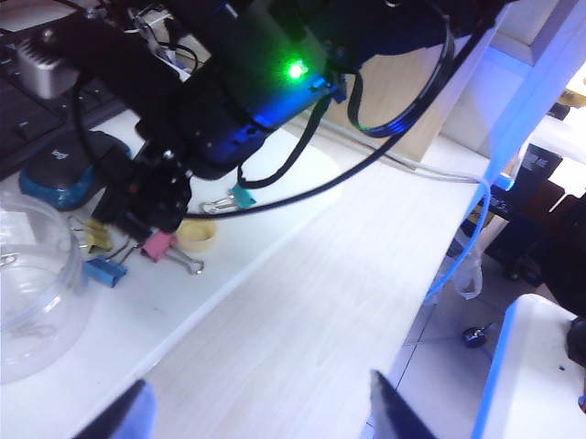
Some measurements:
Using depth, how far is pixel column 326, row 136 from pixel column 218, row 335?
(A) 13.3in (B) 26.6in
A
At what distance from the camera does pixel column 433, row 413 appear?
(A) 173.5in (B) 45.7in (C) 23.5in (D) 89.1in
B
Estimate the camera's range to pixel column 194, row 237.
(A) 23.1in (B) 13.7in
B
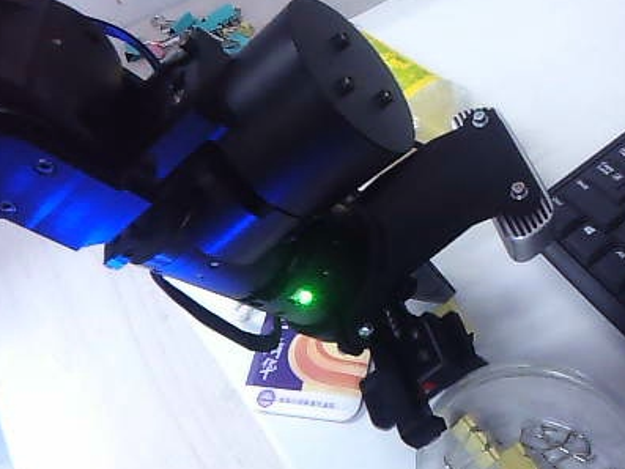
Using depth, how far is pixel column 96, row 298 from pixel column 227, row 123?
(A) 43.7in (B) 14.0in (C) 7.9in (D) 24.8in
B
At what distance from the camera does pixel column 227, row 123 appear?
(A) 4.3in (B) 1.0in (C) 2.0in (D) 9.1in
D
Estimate the camera's range to pixel column 63, row 372.
(A) 20.3in (B) 13.8in
A
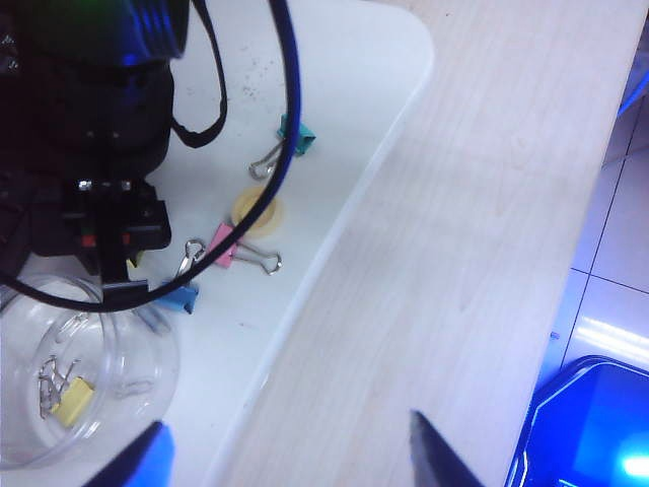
Using depth, how far is pixel column 235, row 281 from pixel column 372, row 124?
(A) 2.6in (B) 5.6in (C) 25.8in (D) 12.0in
B
At what distance from the camera does pixel column 89, row 84 appear?
(A) 1.5in (B) 3.2in (C) 14.5in (D) 6.8in
D
Estimate the camera's range to pixel column 606, row 436.
(A) 56.3in (B) 92.8in (C) 20.7in (D) 34.2in
D
